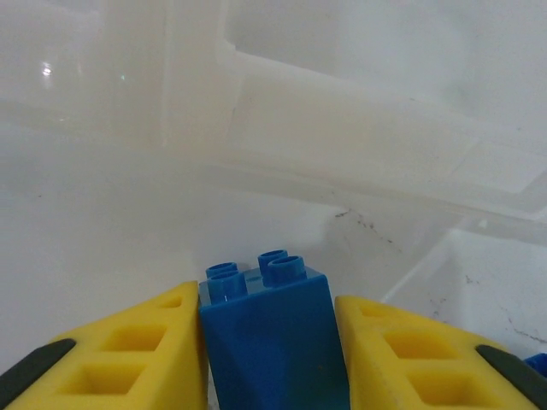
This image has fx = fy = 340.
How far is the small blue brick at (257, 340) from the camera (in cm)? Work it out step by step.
True size ≈ 3.2 cm
Edges: (207, 351), (336, 325)
Size in pixels = √((336 - 207)² + (351 - 325)²) = 132 px
Distance from the camera = focal length · true size / size in pixels = 340 · 3.2 / 132 = 8.2 cm
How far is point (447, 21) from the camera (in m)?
0.13
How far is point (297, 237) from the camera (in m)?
0.12
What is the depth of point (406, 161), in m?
0.13
